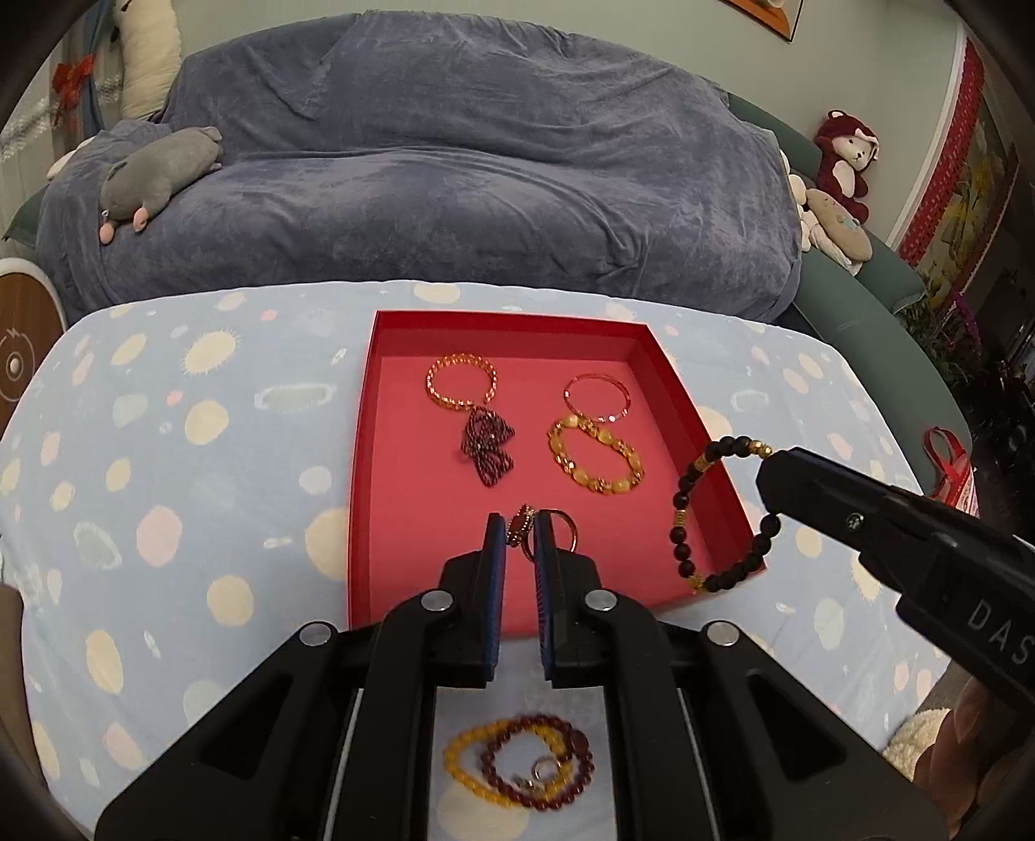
Ranking the blue cover @ x=393, y=144 and the dark purple bead bow @ x=486, y=430 by distance from the camera, which comes out farther?
[A] the blue cover
[B] the dark purple bead bow
A
What's the camera's distance to the pale blue planet-print bedsheet @ x=178, y=445?
[A] 9 in
[B] 4 in
A
For a two-finger grasp, how wide is the dark purple bead bow @ x=486, y=430?
[A] 3 in
[B] 2 in
B
